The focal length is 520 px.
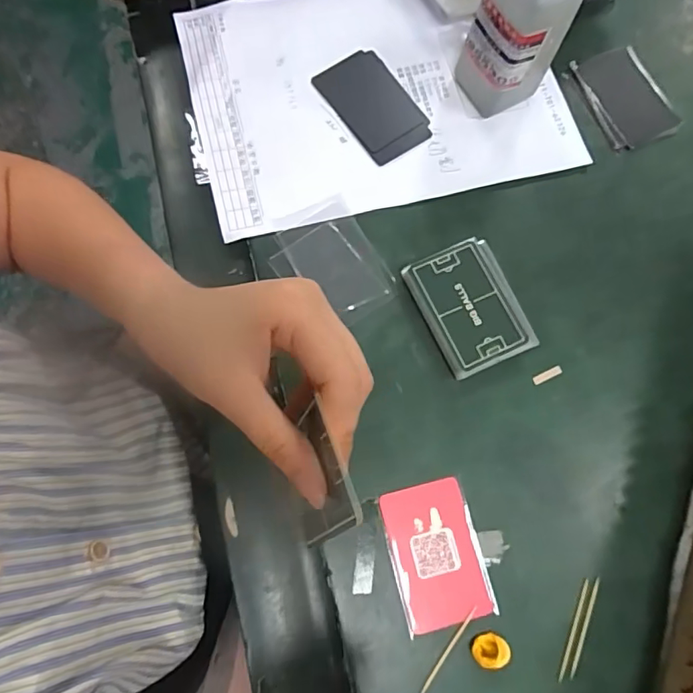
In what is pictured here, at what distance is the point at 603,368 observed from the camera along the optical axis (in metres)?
0.371

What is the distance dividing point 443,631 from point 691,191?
0.377 metres

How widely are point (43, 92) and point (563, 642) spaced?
1.671m

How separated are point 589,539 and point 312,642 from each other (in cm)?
19.1

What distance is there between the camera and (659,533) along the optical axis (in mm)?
343

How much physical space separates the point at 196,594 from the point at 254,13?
17.98 inches

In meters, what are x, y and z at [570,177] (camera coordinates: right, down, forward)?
(0.177, -0.134, 0.414)

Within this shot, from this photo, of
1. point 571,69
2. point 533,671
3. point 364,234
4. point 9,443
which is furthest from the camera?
point 571,69

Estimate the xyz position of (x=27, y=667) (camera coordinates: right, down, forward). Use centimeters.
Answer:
(-15.2, 15.4, 25.0)

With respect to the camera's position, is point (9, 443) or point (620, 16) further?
point (620, 16)

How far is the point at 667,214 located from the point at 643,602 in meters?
0.283

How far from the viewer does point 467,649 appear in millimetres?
323

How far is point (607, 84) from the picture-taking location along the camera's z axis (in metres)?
0.448

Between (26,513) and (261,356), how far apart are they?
0.557 ft

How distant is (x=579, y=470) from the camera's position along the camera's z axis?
0.351 m

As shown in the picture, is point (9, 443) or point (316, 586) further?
point (316, 586)

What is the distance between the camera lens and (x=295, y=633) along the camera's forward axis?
0.333 m

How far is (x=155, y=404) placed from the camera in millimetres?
401

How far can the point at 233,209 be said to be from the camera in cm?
39.2

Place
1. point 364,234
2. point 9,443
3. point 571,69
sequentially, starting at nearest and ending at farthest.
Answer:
point 9,443, point 364,234, point 571,69

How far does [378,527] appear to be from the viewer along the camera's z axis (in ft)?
1.115

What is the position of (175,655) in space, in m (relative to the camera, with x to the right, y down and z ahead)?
(-0.107, 0.195, 0.329)

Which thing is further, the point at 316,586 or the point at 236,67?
the point at 236,67
